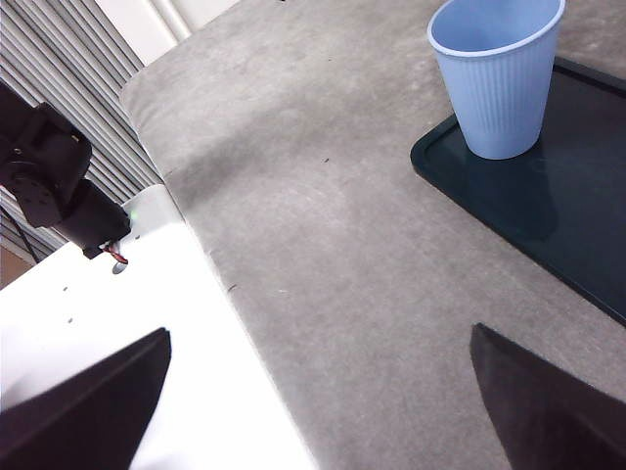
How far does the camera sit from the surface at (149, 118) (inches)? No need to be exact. 26 inches
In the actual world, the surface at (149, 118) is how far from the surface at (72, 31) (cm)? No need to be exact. 77 centimeters
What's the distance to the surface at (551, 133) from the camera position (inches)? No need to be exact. 14 inches
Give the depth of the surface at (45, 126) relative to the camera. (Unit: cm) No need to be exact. 40 centimeters
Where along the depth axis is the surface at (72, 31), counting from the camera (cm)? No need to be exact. 119 centimeters
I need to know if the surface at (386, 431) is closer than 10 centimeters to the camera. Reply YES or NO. NO
